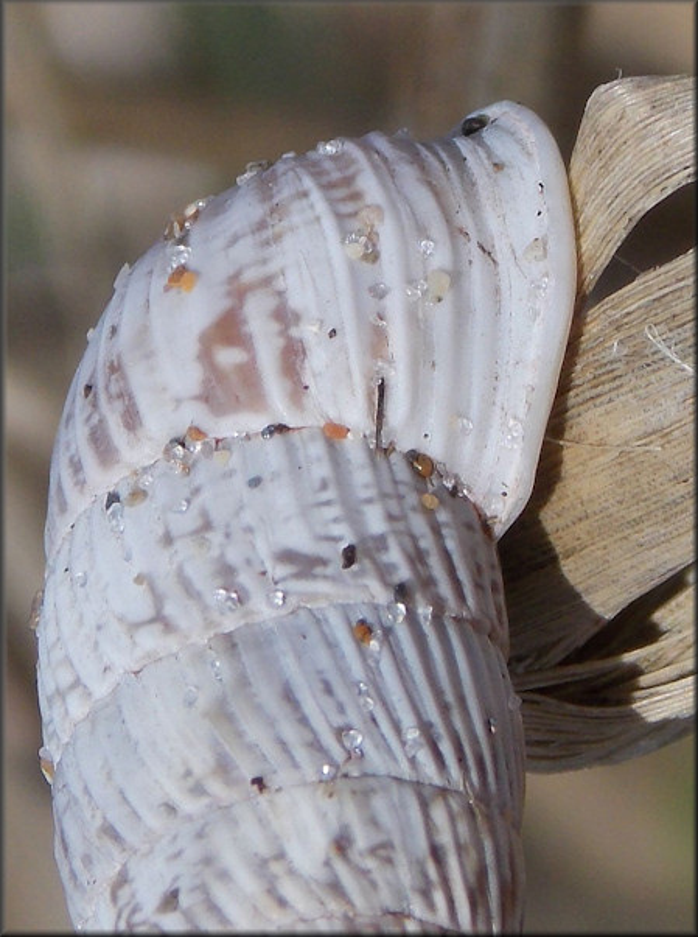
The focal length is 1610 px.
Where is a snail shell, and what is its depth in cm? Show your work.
Pixel: (305, 545)
Edge pixels: (224, 925), (398, 134)
Size in pixels = sqrt((398 - 224)^2 + (925 - 134)^2) = 810 px
True size: about 1.5 cm
Depth = focal length * true size / size in pixels = 1610 * 1.5 / 810 = 3.0 cm
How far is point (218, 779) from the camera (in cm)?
2.8
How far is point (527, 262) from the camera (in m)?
0.031
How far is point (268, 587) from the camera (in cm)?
2.9
